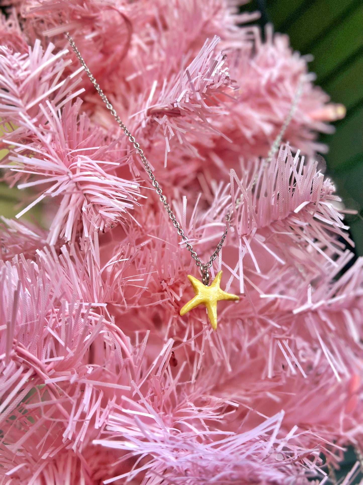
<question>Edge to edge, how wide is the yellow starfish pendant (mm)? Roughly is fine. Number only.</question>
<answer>19</answer>
